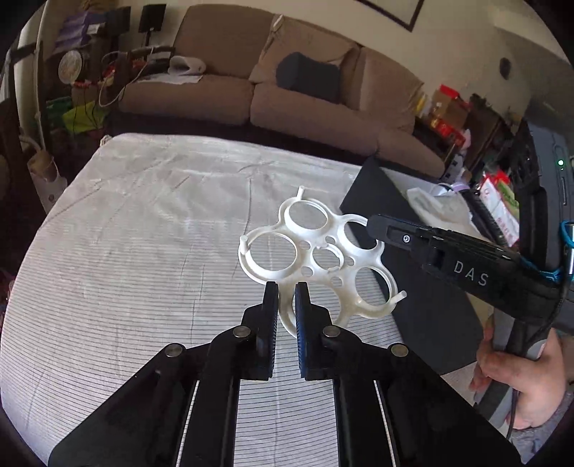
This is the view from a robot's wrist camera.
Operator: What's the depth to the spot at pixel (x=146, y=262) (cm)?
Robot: 22.1
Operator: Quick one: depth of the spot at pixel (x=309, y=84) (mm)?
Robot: 1013
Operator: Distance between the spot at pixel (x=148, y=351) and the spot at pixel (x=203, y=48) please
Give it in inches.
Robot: 57.8
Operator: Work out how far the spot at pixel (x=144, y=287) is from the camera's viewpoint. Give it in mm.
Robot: 202
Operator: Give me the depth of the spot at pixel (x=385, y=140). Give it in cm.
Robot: 100.4
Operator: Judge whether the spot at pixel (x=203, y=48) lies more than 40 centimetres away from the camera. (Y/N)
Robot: Y
